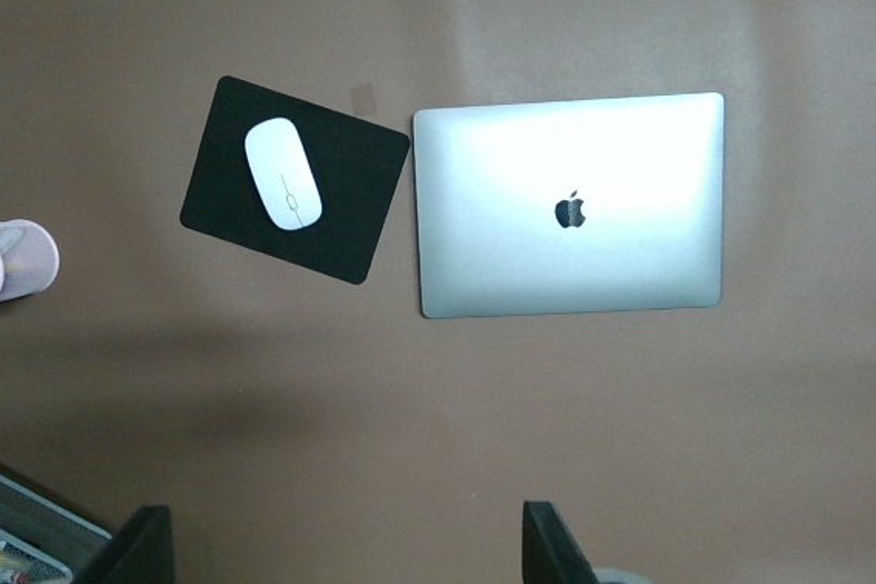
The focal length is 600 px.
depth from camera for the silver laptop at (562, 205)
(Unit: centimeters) Around 59.7cm.
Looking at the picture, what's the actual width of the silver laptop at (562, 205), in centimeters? Around 20.9cm.
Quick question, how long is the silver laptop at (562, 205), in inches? Around 11.8in.
